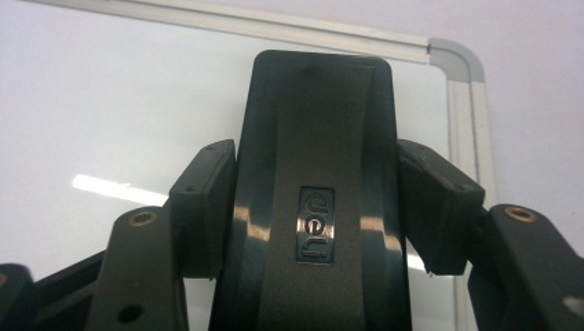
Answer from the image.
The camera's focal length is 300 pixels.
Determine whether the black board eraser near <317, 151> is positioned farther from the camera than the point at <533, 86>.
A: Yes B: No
B: No

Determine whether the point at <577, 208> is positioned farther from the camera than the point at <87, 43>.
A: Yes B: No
B: No

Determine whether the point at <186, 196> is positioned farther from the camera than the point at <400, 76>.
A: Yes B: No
B: No

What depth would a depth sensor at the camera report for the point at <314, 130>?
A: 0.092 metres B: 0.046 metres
A: 0.092 metres

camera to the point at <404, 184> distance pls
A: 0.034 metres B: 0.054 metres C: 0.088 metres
C: 0.088 metres

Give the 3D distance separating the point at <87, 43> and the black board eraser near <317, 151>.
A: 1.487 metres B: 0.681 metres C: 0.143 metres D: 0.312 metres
C: 0.143 metres

